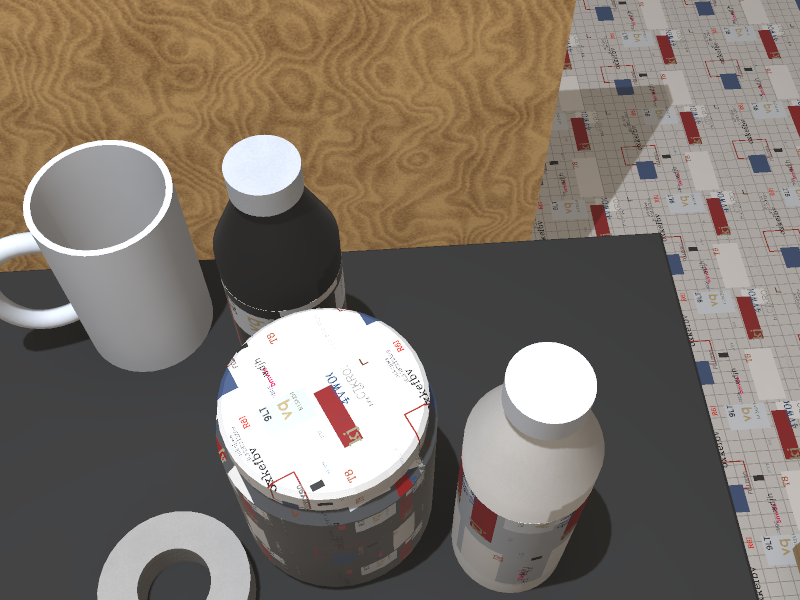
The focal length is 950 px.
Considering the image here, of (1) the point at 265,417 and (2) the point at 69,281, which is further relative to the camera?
(2) the point at 69,281

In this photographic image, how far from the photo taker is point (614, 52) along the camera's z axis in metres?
1.575

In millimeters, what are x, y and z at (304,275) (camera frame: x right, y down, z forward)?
(-39, -10, 385)

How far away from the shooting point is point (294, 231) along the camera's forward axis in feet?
1.227

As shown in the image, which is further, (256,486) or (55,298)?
(55,298)

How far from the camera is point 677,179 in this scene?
4.692ft

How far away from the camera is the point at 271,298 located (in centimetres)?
39.0

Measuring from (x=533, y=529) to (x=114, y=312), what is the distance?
8.53 inches

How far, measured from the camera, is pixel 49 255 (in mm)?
411

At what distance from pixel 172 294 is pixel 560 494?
213 millimetres

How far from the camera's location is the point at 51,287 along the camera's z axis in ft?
1.696

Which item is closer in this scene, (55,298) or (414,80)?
(55,298)

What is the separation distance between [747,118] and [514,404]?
4.381ft

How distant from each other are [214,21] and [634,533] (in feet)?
1.672

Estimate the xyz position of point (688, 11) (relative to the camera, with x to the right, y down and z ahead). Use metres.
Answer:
(0.496, -0.496, 1.628)

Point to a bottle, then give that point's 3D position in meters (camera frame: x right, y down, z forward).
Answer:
(527, 468), at (0.044, 0.058, 0.325)

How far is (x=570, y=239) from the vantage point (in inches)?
20.96

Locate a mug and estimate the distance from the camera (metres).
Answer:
(125, 283), 0.422 metres

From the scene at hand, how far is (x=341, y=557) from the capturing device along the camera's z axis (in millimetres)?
388
